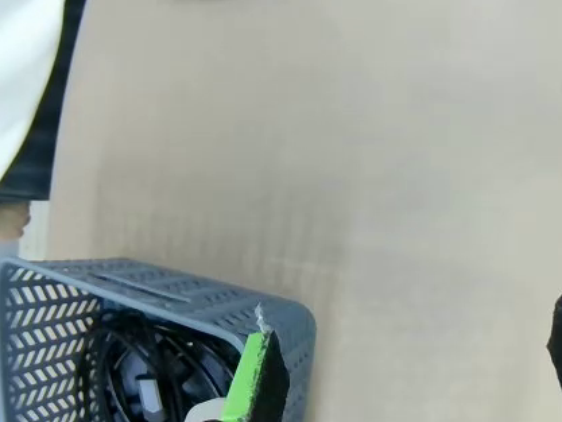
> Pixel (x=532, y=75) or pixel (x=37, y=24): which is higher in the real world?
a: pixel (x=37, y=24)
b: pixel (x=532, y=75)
a
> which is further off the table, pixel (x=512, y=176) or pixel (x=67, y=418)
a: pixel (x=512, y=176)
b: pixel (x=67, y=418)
b
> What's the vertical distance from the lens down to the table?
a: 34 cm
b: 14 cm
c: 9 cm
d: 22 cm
a
